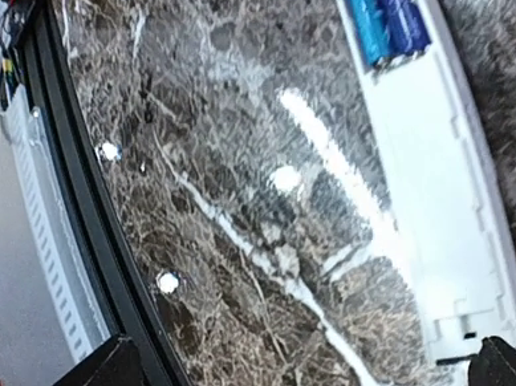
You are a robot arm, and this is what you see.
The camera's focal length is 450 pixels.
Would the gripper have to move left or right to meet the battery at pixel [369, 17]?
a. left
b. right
b. right
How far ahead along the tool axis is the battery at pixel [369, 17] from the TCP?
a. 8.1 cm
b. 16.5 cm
a. 8.1 cm
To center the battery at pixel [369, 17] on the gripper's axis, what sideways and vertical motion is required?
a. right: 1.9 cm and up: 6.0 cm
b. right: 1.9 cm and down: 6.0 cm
a. right: 1.9 cm and up: 6.0 cm
